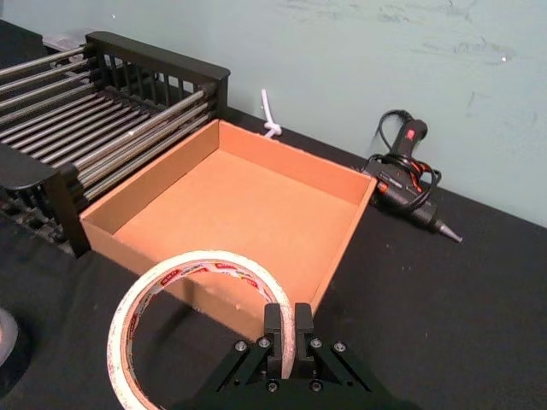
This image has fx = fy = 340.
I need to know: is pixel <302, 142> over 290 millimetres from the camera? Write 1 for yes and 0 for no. 1
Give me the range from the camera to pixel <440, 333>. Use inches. It's roughly 10.6 inches from the lens.
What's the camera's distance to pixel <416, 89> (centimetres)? Depth: 37.9 centimetres.
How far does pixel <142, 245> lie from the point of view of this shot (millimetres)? 302 millimetres or so.
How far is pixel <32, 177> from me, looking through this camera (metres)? Approximately 0.227 metres.
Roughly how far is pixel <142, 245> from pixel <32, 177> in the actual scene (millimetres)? ~103 millimetres
